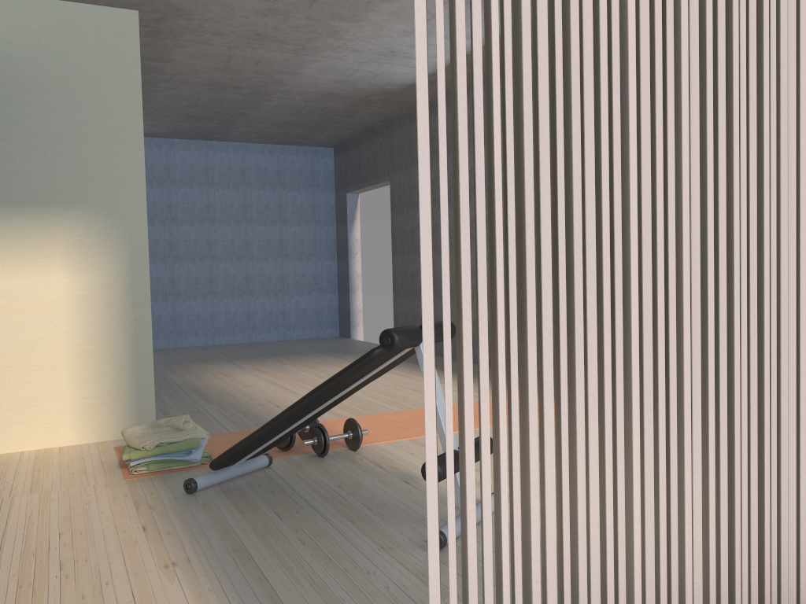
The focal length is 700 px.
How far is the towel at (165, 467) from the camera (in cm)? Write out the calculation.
Edges: (129, 469), (209, 458)
Actual span ≈ 41.3 cm
Span in pixels = √((209 - 129)² + (469 - 458)²) = 81 px
Depth = focal length · actual span / span in pixels = 700 · 41.3 / 81 = 356.9 cm
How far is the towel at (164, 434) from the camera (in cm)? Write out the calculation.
Edges: (125, 443), (202, 428)
Actual span ≈ 40.1 cm
Span in pixels = √((202 - 125)² + (443 - 428)²) = 78 px
Depth = focal length · actual span / span in pixels = 700 · 40.1 / 78 = 359.9 cm
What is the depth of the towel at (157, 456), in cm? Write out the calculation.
Edges: (129, 463), (204, 448)
Actual span ≈ 38.9 cm
Span in pixels = √((204 - 129)² + (463 - 448)²) = 76 px
Depth = focal length · actual span / span in pixels = 700 · 38.9 / 76 = 358.3 cm
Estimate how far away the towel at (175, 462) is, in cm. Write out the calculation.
Edges: (129, 471), (211, 455)
Actual span ≈ 42.7 cm
Span in pixels = √((211 - 129)² + (471 - 455)²) = 84 px
Depth = focal length · actual span / span in pixels = 700 · 42.7 / 84 = 355.8 cm
